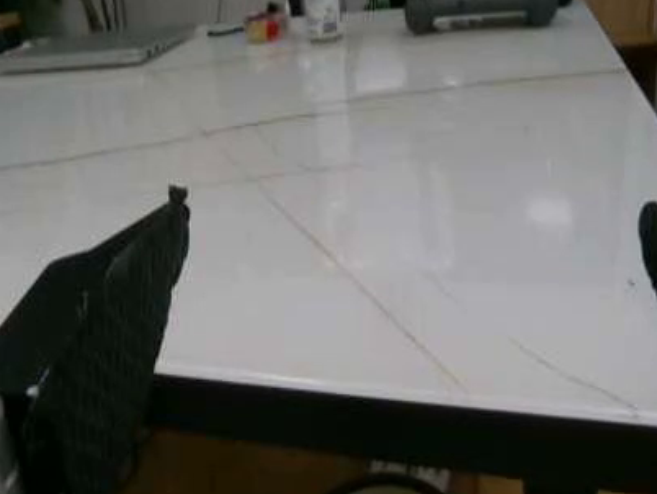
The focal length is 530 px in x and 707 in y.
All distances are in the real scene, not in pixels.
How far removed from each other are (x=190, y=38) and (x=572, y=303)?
82.0cm

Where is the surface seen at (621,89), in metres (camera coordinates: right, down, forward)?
(0.278, -0.112, 0.478)

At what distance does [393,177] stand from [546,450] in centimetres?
21.1

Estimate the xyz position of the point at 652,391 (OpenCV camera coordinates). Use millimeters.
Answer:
(137, 46, 216)

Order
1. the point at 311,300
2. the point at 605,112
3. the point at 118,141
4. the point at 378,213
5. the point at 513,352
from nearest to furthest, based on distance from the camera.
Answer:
the point at 513,352 < the point at 311,300 < the point at 378,213 < the point at 605,112 < the point at 118,141

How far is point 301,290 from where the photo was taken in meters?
0.312

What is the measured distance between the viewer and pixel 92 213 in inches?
17.12

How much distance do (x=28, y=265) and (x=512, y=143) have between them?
0.371 metres

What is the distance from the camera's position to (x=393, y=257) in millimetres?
323

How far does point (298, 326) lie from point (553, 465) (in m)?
0.134

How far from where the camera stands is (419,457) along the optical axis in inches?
10.03

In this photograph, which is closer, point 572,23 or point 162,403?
point 162,403

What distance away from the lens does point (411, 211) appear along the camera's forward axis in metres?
0.362

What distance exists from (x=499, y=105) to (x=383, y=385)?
12.57 inches

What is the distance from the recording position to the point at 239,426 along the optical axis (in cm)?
28.2

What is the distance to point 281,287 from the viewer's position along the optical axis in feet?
1.038

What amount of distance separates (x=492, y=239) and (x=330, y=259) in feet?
0.329

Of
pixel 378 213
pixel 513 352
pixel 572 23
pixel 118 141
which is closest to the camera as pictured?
pixel 513 352

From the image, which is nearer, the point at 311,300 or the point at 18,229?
the point at 311,300

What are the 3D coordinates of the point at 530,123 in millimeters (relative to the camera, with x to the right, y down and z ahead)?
(177, -81, 449)

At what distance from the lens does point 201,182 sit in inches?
17.82

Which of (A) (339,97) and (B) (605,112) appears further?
(A) (339,97)

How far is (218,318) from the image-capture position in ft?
0.996
